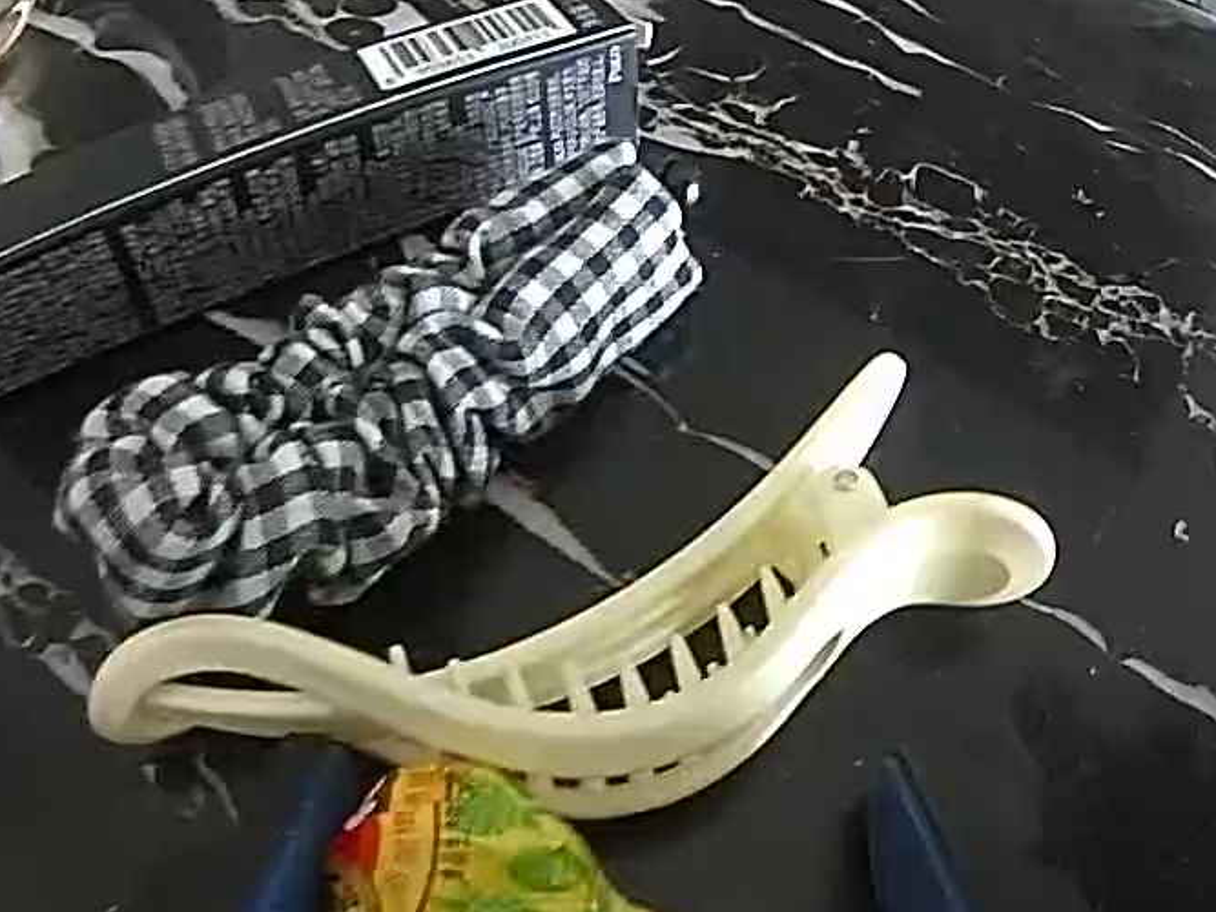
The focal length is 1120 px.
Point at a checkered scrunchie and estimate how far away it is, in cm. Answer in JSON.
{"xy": [307, 466], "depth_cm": 11.9}
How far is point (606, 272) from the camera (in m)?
0.144
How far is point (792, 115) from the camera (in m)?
0.194
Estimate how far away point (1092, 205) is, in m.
0.184
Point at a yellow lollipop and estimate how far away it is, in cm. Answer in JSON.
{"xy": [469, 894], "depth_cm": 9.9}
